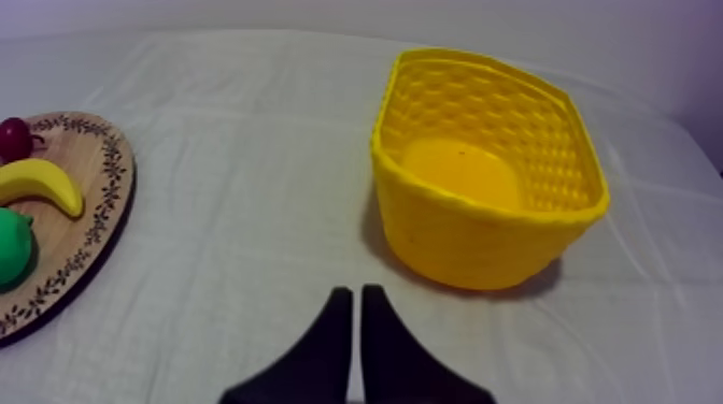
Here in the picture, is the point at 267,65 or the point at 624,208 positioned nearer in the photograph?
the point at 624,208

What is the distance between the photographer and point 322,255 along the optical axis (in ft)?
1.05

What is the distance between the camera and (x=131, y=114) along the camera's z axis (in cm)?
40.4

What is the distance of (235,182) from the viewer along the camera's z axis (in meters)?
0.36

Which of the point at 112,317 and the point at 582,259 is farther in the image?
the point at 582,259

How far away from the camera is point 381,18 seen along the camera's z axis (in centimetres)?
58.6

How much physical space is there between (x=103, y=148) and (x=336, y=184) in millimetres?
238

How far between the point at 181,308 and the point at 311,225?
0.13 m

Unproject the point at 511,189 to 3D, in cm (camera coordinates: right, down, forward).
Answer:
(14.1, -1.5, 41.4)

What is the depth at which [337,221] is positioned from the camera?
1.136ft

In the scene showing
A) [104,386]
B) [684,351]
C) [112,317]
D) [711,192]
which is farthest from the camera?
[711,192]

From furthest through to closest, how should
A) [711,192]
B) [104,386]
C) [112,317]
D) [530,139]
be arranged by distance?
[711,192], [530,139], [112,317], [104,386]

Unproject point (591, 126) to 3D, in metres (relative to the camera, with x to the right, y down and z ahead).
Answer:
(0.321, -0.115, 0.551)

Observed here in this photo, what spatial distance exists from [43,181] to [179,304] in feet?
0.58

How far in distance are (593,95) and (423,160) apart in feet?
1.35

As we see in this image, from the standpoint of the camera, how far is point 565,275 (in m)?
0.34

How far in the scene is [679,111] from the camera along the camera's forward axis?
67.2 centimetres

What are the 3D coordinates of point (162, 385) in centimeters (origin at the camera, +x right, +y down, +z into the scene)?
(-13.5, 11.7, 22.5)

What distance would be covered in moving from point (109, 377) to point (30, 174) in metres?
0.20

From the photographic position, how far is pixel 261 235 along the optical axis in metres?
0.32

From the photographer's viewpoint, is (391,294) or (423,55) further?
(423,55)

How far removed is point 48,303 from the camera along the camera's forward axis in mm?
228

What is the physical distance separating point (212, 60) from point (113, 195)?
266 millimetres
